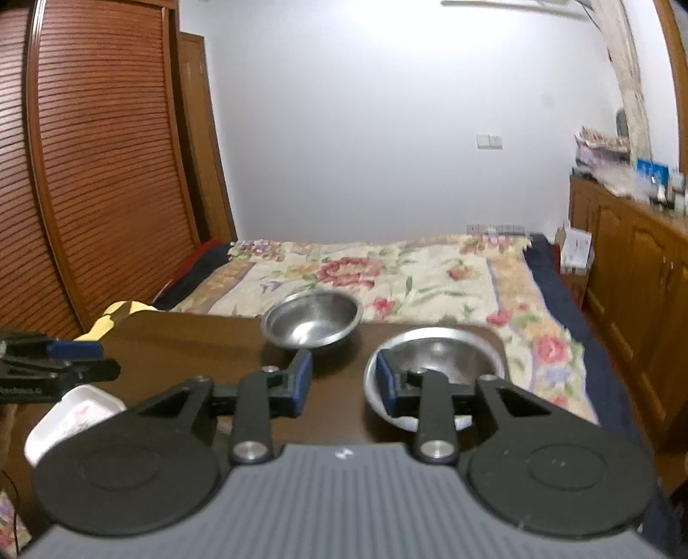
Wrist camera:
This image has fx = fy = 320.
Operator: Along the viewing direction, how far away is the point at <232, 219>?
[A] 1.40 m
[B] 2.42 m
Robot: [B] 2.42 m
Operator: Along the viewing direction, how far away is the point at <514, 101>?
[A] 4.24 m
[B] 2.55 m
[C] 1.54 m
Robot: [C] 1.54 m
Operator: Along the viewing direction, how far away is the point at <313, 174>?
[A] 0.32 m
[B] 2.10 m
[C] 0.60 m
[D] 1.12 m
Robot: [B] 2.10 m
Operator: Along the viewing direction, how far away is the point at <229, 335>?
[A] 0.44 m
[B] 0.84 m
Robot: [A] 0.44 m
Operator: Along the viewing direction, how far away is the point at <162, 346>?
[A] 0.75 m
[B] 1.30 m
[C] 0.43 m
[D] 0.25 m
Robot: [C] 0.43 m
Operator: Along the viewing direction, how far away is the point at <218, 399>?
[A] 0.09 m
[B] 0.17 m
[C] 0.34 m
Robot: [A] 0.09 m
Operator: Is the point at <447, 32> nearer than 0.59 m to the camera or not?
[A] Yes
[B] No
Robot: [B] No
